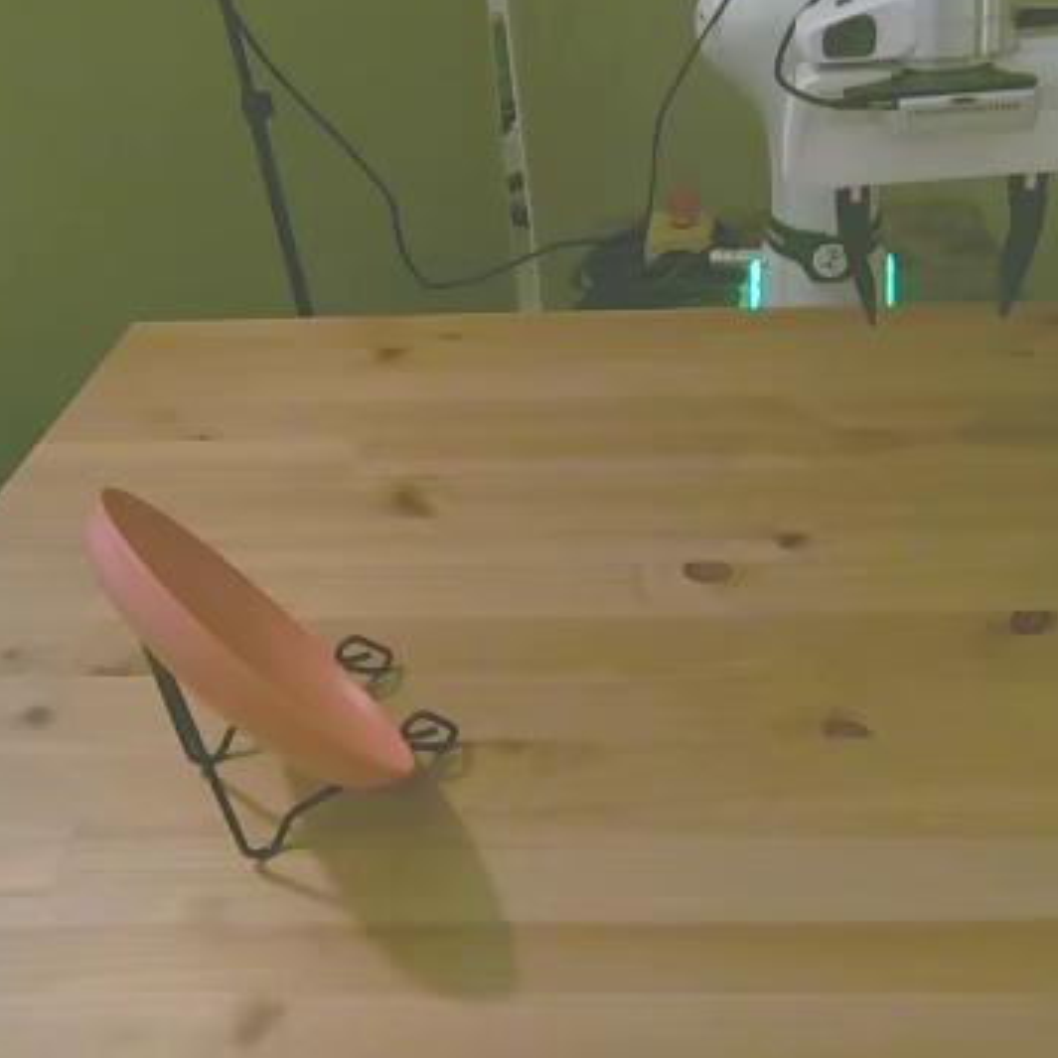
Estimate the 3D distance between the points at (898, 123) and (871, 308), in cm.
12.3
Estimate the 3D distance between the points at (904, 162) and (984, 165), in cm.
4.8
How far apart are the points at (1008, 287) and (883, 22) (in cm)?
19.7
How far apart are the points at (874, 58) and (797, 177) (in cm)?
8.6
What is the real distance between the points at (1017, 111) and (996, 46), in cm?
5.0
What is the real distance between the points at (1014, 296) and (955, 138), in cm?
11.7
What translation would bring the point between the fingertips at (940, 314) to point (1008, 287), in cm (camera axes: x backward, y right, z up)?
2.3, 3.8, 1.6
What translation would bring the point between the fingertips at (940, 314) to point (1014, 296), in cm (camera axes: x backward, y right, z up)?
2.1, 4.3, 1.0
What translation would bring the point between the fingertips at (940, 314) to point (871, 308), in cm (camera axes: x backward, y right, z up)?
1.2, -4.8, 0.3
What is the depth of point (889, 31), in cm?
65.3
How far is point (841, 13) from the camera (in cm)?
67.8
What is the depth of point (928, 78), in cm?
67.2
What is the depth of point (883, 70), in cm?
67.2
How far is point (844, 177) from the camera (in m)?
0.711
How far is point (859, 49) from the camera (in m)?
0.662
